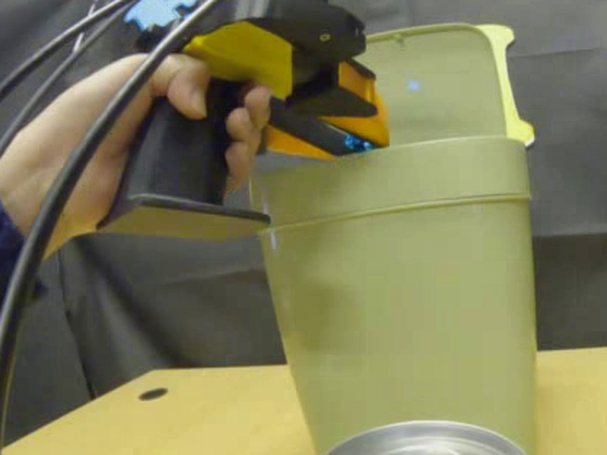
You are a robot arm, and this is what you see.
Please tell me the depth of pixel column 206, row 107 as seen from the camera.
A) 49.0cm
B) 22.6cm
B
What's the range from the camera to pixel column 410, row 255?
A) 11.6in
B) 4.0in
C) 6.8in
A
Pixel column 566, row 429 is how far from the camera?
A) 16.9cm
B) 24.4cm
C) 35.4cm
C
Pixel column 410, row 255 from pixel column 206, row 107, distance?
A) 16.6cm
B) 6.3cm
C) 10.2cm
A
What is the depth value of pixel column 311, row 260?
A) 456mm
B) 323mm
B
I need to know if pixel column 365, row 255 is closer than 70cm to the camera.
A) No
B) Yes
B
